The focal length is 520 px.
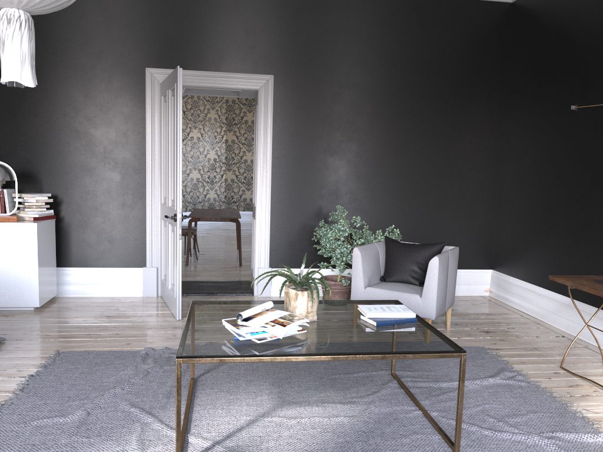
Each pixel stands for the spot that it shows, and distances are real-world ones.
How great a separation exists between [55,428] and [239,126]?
12.6 metres

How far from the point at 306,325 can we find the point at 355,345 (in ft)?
1.34

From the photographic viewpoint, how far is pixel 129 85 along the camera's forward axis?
567 cm

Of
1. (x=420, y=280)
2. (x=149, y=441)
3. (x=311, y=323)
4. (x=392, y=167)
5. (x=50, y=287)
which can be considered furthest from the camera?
(x=392, y=167)

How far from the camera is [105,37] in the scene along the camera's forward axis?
220 inches

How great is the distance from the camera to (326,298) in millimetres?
5517

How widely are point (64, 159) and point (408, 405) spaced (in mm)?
4450

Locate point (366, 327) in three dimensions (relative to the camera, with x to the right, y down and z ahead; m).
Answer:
(0.38, 0.53, 3.02)

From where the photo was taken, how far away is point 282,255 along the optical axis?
20.1 feet

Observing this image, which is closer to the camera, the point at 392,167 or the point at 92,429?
the point at 92,429

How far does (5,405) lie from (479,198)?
5.34 m

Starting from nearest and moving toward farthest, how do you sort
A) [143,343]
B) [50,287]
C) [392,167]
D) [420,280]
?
1. [143,343]
2. [420,280]
3. [50,287]
4. [392,167]

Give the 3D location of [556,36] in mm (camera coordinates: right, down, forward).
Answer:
(2598, -2033, 5313)

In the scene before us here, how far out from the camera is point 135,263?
5.91 m

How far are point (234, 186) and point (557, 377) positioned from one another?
11.9m

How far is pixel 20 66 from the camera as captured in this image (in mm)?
2726

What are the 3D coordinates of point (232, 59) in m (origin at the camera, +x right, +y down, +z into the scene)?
(-0.76, -1.96, 5.79)

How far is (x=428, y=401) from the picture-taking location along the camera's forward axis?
3.37 m

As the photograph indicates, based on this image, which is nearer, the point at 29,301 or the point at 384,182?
the point at 29,301

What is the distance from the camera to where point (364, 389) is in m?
3.52

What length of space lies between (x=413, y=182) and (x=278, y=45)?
2219 mm

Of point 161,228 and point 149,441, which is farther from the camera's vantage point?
point 161,228

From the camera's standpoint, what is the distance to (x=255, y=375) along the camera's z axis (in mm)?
3712
